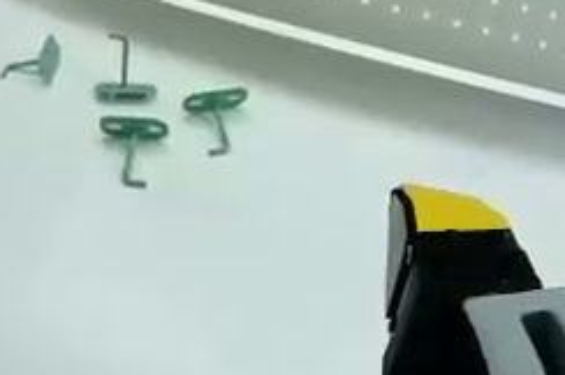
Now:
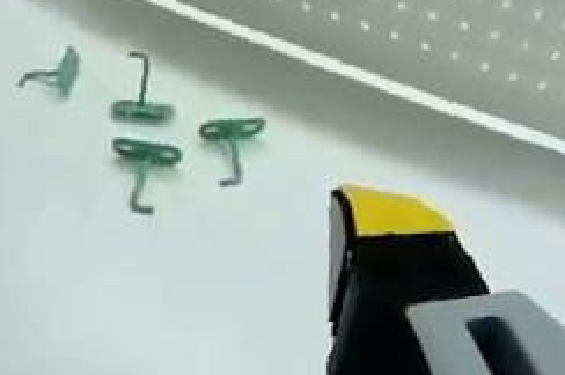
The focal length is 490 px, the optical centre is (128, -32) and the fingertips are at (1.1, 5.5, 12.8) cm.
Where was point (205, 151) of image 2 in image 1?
[191, 124]
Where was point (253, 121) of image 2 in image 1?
[236, 91]
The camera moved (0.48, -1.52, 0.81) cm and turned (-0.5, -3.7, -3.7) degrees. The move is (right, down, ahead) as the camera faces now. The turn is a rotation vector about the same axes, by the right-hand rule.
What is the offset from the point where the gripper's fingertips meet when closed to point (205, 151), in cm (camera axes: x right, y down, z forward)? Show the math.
Same point in image 1: (191, 124)
Lens distortion: too large to triangulate
Depth ≈ 30.3 cm
Right of the camera ≈ 5.1 cm
Down from the camera ≈ 12.0 cm
From the fingertips = (right, down, depth) - fingertips = (5.1, 12.0, 30.3) - (1.1, 5.5, 12.8) = (4.0, 6.5, 17.5) cm
Is that point where the fingertips would close? no
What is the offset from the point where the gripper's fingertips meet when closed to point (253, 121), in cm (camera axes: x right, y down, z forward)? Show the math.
Same point in image 1: (236, 91)
Lens distortion: too large to triangulate
Depth ≈ 30.3 cm
Right of the camera ≈ 8.2 cm
Down from the camera ≈ 10.0 cm
From the fingertips = (right, down, depth) - fingertips = (8.2, 10.0, 30.3) - (1.1, 5.5, 12.8) = (7.1, 4.5, 17.5) cm
Is that point where the fingertips would close? no
